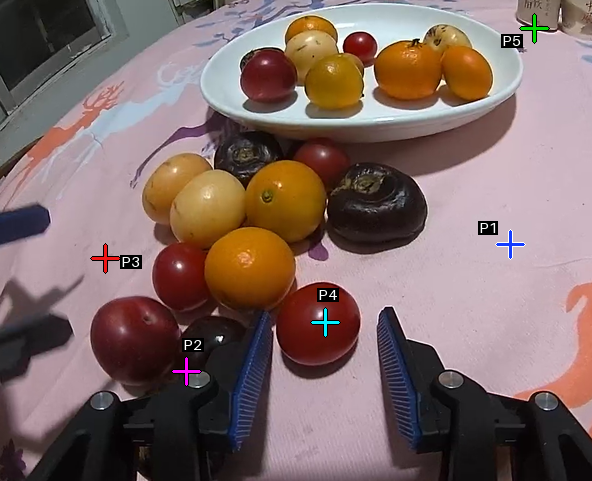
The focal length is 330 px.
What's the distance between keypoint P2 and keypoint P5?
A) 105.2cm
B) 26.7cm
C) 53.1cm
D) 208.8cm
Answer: C
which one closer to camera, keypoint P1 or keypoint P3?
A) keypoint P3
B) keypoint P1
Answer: B
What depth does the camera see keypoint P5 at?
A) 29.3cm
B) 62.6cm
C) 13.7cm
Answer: A
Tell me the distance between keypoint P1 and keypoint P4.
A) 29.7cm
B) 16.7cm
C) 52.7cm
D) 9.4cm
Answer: D
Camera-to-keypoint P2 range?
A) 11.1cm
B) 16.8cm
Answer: A
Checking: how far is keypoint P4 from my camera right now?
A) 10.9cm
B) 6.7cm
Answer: A
